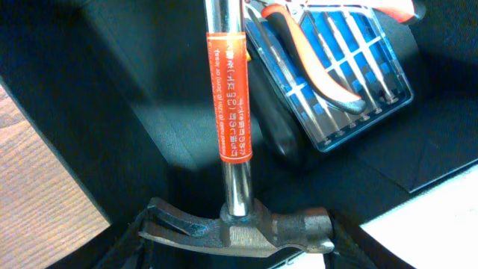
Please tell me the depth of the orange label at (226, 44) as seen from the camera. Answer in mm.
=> 60 millimeters.
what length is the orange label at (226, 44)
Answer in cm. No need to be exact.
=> 4 centimeters.
